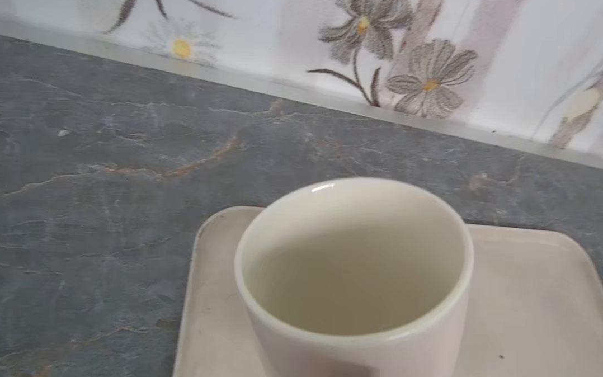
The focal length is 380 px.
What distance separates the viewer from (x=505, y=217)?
364 millimetres

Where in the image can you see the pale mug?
[359,361]

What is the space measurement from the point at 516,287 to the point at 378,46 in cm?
27.0

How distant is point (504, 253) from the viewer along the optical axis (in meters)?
0.334

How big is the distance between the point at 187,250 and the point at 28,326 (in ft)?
0.326

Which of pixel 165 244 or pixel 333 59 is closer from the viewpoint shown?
pixel 165 244

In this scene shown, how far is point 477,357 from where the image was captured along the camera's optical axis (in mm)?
277

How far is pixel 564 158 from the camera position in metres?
0.436

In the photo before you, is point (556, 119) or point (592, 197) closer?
point (592, 197)

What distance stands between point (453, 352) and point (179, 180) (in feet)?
0.883

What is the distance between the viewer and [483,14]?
366 millimetres

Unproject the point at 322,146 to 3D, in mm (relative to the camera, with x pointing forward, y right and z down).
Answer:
(378, 24, -39)

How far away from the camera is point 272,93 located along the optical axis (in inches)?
16.11

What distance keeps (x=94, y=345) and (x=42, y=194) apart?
0.385 feet

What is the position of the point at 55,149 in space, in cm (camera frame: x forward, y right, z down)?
(32.8, -19.1, -2.8)

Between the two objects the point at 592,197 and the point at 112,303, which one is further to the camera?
the point at 592,197

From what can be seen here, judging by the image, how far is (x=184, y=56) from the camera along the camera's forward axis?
0.435 metres

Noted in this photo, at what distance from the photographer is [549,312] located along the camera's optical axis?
0.307 meters
